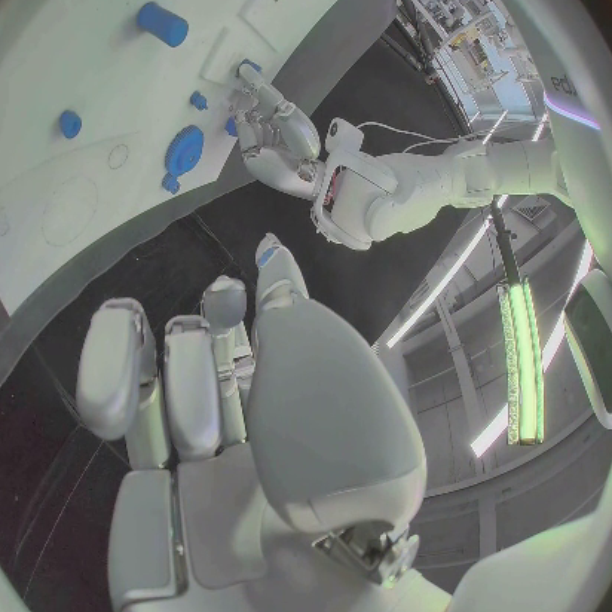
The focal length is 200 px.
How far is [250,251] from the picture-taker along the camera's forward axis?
86.9cm

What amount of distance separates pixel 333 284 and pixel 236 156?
0.871 metres

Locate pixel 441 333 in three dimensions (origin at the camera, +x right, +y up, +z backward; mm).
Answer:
(1901, -280, -2449)

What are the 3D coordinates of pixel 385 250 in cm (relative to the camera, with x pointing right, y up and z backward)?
(48.7, 27.2, -116.5)

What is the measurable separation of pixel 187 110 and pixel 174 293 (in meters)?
0.630

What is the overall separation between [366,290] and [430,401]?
2.098 metres

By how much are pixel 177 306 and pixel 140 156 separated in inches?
24.37

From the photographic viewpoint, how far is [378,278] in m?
1.218

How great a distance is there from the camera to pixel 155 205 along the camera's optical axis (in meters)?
0.228

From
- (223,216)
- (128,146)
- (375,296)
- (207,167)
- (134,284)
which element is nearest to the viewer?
(128,146)

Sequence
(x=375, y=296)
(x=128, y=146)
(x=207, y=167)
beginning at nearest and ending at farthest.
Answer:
(x=128, y=146) < (x=207, y=167) < (x=375, y=296)

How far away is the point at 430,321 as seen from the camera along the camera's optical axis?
8.421 ft

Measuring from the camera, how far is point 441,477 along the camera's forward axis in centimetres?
187.3

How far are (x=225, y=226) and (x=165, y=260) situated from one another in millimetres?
276

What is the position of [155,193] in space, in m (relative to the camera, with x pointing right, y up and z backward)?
(-0.204, 0.129, -0.211)

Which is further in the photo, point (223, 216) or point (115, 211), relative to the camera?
point (223, 216)

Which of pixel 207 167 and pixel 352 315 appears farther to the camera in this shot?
pixel 352 315

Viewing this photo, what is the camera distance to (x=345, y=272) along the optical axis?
1165mm

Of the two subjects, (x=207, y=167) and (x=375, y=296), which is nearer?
(x=207, y=167)

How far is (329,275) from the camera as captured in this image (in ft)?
3.765

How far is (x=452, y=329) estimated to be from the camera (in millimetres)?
2267

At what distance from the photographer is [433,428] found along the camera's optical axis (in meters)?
2.233

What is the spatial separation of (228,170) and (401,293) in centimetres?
122.2
